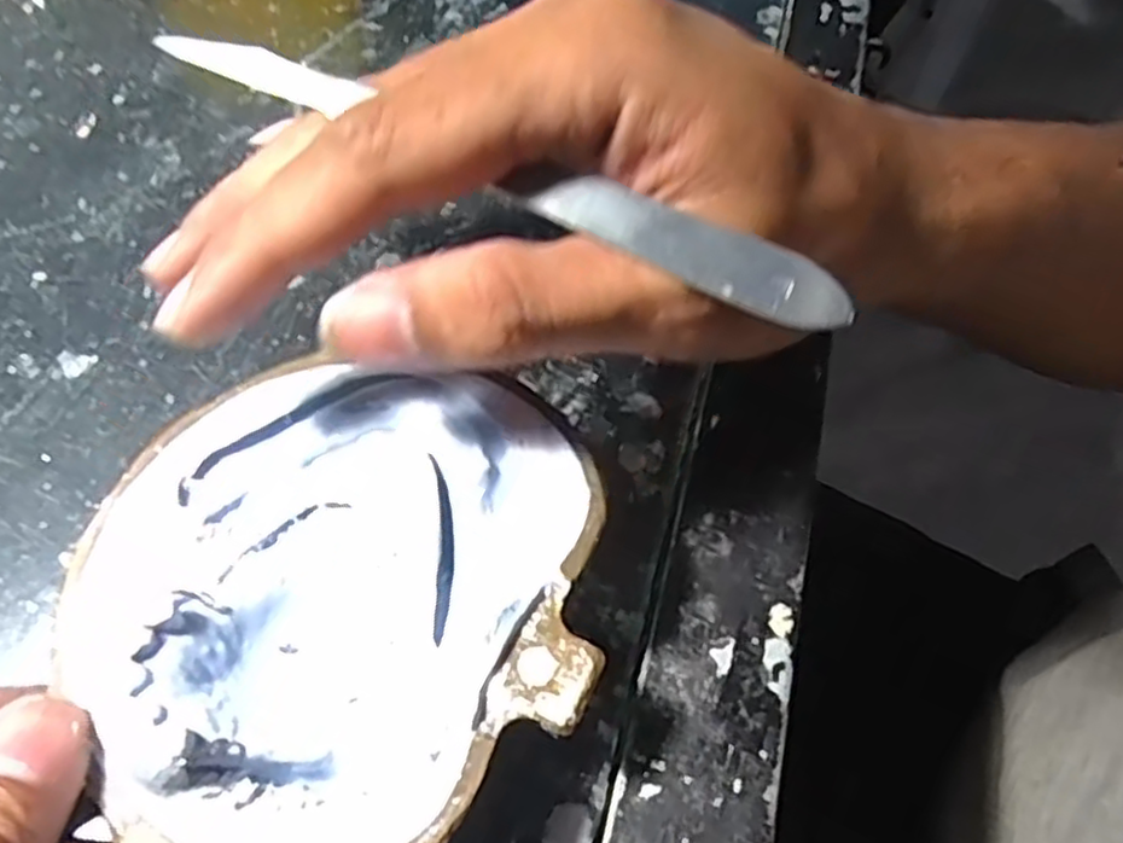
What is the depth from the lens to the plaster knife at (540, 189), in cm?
15.0
